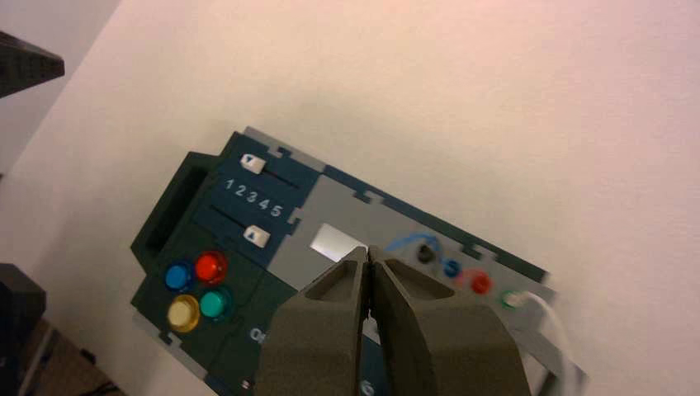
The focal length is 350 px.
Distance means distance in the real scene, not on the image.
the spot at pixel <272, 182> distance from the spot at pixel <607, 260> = 12.4 inches
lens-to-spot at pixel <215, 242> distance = 13.0 inches
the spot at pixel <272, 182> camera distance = 13.0 inches
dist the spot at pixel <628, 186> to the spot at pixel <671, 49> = 5.9 inches
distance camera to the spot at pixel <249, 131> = 13.9 inches
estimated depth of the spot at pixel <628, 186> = 13.0 inches
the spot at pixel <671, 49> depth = 13.8 inches
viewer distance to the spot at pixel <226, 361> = 11.7 inches
